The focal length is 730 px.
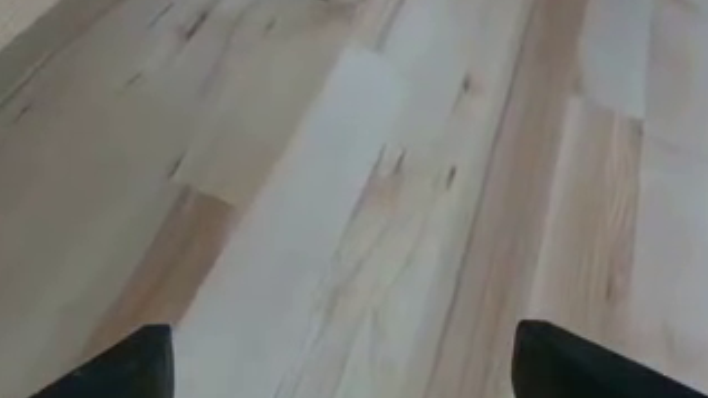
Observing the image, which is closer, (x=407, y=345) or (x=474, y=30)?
(x=407, y=345)

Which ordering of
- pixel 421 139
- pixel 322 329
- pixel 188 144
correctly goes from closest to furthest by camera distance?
1. pixel 322 329
2. pixel 188 144
3. pixel 421 139

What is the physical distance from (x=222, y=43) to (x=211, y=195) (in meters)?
0.114

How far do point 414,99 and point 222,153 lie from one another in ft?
0.389

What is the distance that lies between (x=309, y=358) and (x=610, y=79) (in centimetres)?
28.6

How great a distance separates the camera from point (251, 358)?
0.274 metres

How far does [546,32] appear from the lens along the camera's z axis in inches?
19.10

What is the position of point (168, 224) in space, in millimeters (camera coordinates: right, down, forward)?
(-81, 11, 309)

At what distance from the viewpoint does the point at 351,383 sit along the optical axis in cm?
27.8

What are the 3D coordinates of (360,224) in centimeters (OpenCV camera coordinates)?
(0.2, 1.2, 33.5)

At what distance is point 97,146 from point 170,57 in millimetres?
78

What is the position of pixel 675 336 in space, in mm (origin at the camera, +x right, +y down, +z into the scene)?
(141, 61, 334)

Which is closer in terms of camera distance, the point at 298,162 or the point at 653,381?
the point at 653,381

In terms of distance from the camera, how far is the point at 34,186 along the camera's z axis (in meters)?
0.305

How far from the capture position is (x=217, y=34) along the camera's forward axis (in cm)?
40.7

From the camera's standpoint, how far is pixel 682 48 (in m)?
0.510

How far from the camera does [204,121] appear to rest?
14.03 inches

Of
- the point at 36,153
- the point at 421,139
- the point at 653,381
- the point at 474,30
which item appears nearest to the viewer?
the point at 653,381

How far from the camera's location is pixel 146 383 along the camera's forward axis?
0.085 metres

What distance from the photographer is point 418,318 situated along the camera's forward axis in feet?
1.008

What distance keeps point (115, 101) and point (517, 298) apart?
0.699 ft

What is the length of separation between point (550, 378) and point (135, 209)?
24.7 centimetres

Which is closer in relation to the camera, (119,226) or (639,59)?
(119,226)
